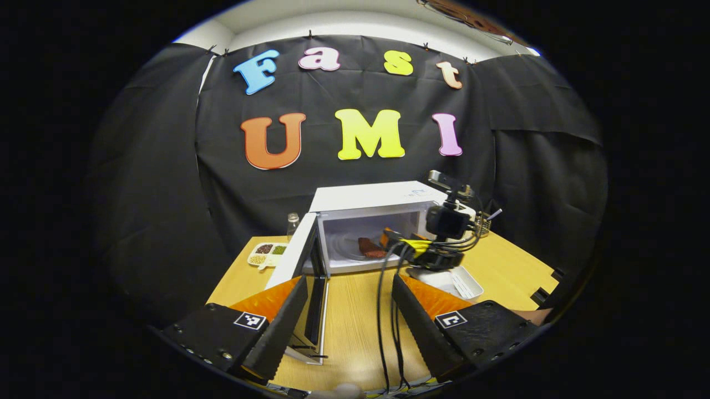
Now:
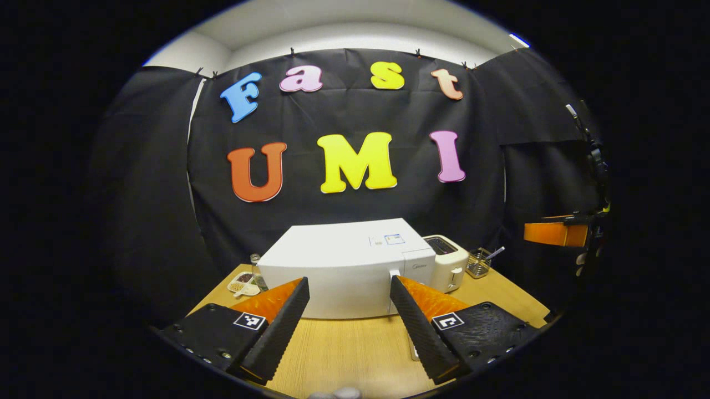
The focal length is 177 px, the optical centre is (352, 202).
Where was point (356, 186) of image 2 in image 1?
[370, 154]
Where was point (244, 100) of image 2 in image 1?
[260, 74]
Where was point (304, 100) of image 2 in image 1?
[322, 77]
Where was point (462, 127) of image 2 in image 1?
[460, 111]
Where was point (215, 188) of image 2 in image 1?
[226, 157]
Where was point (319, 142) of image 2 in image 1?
[337, 114]
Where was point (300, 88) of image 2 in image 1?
[319, 67]
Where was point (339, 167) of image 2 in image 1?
[355, 137]
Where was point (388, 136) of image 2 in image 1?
[398, 114]
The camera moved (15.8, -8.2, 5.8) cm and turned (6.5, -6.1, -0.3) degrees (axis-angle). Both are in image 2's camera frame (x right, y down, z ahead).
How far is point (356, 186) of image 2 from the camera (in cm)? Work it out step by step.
In image 1: (370, 154)
Lens distortion: too large to triangulate
Estimated depth ≈ 78.5 cm
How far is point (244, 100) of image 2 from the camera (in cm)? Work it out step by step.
In image 1: (260, 74)
Lens distortion: too large to triangulate
Estimated depth ≈ 63.9 cm
